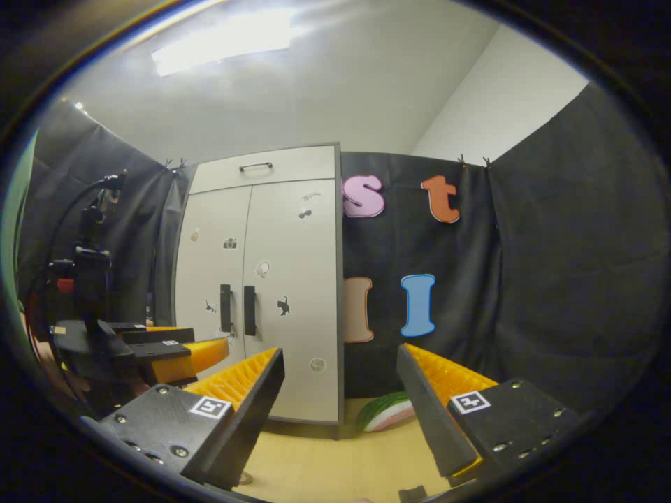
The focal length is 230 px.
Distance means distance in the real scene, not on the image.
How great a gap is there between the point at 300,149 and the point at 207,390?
748 mm

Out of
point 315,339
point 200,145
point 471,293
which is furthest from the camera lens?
point 200,145

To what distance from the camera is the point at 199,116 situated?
1.551m

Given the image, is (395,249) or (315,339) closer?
(315,339)

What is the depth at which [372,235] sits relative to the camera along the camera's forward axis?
36.84 inches

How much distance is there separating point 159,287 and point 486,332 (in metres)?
1.621

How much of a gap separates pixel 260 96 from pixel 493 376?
9.211 feet

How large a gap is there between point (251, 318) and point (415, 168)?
105.1 cm

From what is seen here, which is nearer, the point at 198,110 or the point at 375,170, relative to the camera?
the point at 375,170

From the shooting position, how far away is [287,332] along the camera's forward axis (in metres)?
0.543

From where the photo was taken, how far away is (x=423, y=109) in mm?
1637

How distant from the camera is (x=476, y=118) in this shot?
43.30 inches

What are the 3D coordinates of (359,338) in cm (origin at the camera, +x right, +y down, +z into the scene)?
(9.9, 40.5, 85.4)

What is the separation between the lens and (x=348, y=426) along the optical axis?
0.586m

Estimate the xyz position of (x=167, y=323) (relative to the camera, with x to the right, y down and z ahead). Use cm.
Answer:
(-84.2, 39.9, 83.6)

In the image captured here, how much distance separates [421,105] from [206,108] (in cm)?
207.2

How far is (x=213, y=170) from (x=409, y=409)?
1175mm

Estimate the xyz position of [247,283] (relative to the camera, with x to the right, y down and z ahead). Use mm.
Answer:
(-242, 100, 575)

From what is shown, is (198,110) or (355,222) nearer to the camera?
(355,222)

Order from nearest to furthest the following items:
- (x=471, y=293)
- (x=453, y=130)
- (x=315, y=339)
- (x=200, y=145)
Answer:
(x=315, y=339) < (x=471, y=293) < (x=453, y=130) < (x=200, y=145)

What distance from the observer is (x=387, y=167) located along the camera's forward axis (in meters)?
1.028

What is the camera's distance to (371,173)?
101.7 centimetres

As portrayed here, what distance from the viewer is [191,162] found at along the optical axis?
104.7 cm
